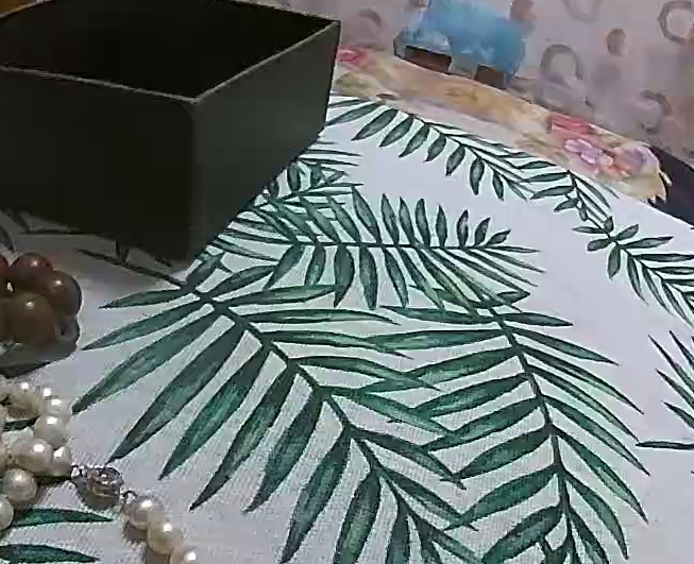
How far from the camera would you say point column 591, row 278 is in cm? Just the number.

25.2

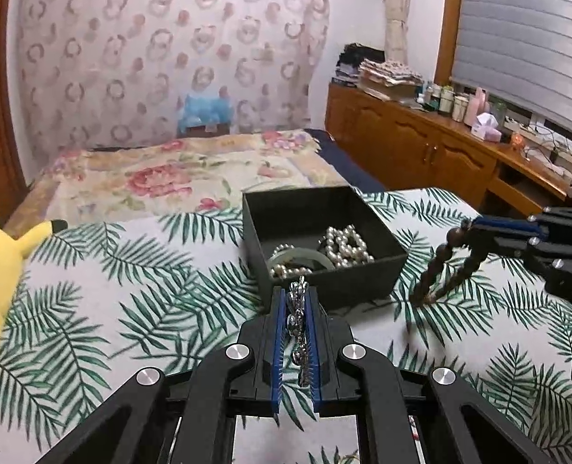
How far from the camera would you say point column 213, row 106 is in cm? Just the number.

186.3

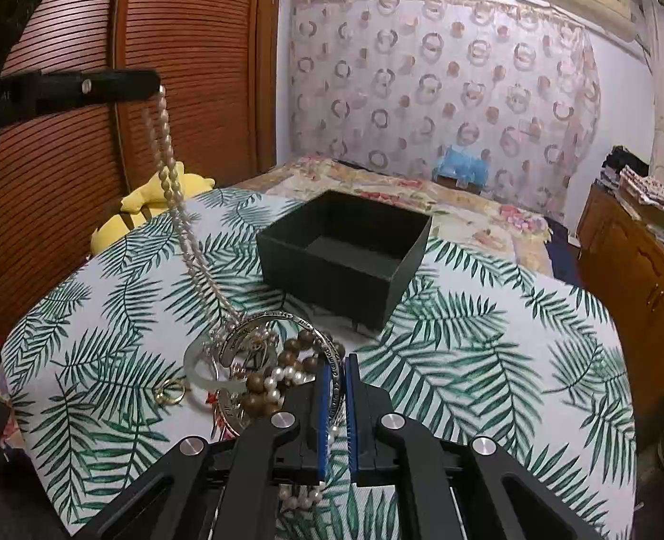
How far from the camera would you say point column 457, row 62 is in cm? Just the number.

146.7

